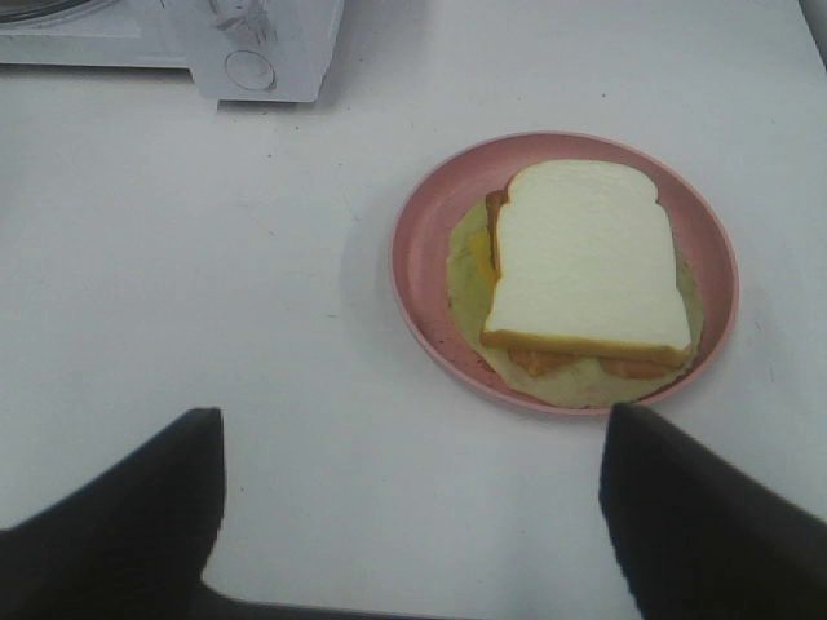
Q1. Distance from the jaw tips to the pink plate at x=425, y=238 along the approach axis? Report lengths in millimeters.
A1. 317 millimeters

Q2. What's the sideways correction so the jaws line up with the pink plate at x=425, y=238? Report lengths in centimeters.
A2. 1.5 centimeters to the right

